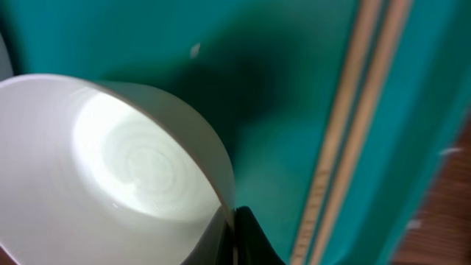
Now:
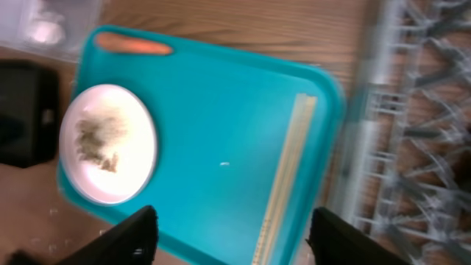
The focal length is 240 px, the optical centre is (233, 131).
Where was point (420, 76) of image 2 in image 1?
out of view
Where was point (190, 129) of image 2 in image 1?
out of view
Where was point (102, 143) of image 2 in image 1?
out of view
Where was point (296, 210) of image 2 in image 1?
[394, 136]
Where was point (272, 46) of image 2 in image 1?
out of view
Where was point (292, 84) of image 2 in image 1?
out of view
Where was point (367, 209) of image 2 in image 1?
out of view
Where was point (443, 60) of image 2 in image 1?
out of view
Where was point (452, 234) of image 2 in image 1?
out of view
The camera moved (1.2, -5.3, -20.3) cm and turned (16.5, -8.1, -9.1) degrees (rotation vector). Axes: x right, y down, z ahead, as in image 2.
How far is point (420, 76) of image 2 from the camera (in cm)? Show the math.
Match in image 1: out of view, so can't triangulate
Depth by eye ~ 25.6 cm
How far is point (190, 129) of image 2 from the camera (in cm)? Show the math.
Match in image 1: out of view, so can't triangulate
Depth by eye ~ 34.9 cm
